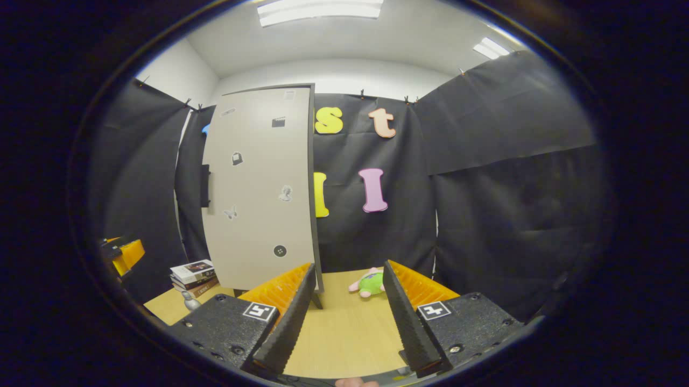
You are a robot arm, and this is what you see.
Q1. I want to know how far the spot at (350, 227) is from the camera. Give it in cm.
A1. 103.3cm

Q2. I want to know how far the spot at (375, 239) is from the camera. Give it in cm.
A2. 104.5cm

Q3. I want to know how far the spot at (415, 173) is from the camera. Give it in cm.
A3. 106.7cm

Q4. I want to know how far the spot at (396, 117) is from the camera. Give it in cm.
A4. 109.3cm

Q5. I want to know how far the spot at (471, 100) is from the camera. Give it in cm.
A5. 63.7cm

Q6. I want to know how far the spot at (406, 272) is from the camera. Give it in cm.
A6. 11.9cm

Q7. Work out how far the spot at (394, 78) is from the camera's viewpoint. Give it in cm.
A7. 106.5cm

